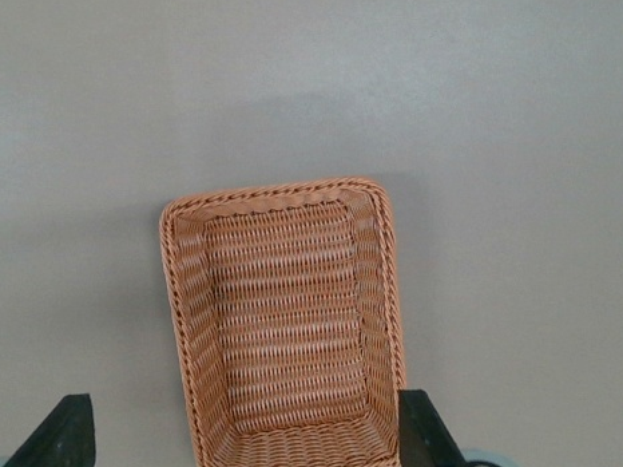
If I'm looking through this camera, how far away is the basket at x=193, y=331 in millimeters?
around 572 mm
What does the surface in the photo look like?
It is a plain, smooth grey surface with a slight sheen.
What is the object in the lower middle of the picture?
It is an empty, orange-brown woven basket.
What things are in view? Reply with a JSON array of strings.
["woven basket", "grey surface", "two dark gripper fingers"]
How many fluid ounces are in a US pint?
16 US fluid ounces
